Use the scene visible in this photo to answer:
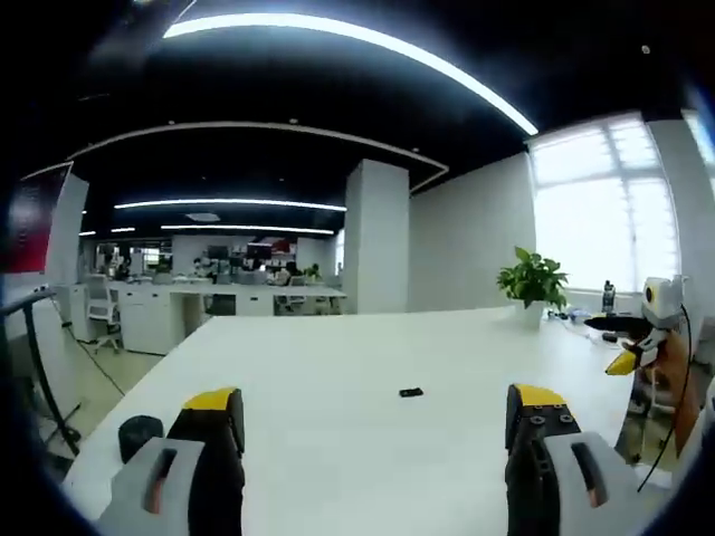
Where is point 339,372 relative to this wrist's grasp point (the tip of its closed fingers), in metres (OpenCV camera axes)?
(-0.057, 0.142, 0.347)

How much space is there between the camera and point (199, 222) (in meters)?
4.465

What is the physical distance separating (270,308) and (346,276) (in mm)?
1471

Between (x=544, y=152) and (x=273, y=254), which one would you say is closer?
(x=544, y=152)

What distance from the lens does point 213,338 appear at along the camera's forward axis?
1.910 feet

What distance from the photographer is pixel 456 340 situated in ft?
2.435

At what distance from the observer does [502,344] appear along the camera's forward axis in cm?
65.9

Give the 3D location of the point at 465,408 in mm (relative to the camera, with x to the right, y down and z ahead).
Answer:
(158, 206, 321)

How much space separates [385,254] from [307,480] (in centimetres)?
329.8

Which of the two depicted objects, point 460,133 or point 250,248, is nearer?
point 460,133

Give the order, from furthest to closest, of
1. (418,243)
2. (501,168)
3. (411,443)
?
(418,243), (501,168), (411,443)

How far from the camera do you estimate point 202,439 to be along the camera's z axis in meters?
0.053

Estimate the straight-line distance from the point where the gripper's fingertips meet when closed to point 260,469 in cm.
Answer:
18.9

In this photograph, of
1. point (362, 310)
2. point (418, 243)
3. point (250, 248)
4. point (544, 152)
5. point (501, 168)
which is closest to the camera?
point (544, 152)

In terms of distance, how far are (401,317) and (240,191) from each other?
432.0cm

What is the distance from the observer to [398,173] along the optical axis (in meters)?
3.357

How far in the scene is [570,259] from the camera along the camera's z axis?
1748 mm

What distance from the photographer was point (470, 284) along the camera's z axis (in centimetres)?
288.7

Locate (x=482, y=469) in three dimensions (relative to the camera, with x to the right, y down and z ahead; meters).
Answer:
(0.127, 0.208, 0.176)

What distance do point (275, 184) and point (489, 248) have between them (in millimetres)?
3686

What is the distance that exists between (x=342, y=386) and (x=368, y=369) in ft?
0.346

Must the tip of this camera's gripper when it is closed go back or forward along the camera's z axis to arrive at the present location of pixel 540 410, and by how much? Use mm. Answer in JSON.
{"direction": "back", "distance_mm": 59}

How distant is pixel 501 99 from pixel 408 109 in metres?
1.008

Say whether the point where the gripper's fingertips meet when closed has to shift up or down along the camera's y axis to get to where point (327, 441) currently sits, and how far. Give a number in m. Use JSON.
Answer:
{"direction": "down", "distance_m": 0.147}

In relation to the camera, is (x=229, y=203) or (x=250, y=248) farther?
(x=250, y=248)

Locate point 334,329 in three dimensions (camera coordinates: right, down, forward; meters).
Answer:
(-0.119, 0.177, 0.840)

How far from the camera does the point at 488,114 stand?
181.2 centimetres
